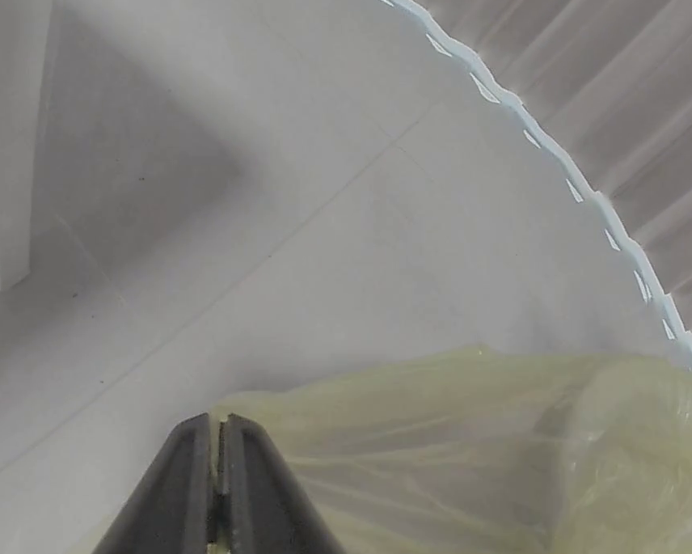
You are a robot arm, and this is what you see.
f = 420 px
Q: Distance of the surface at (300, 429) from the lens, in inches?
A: ~10.8 inches
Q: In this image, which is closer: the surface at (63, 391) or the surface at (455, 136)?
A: the surface at (63, 391)
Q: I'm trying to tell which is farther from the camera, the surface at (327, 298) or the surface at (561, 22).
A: the surface at (561, 22)
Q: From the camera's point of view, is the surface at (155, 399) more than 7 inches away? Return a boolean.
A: true
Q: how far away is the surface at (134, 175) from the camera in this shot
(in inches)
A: ~12.5 inches
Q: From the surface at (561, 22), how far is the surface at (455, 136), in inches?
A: ~21.9 inches
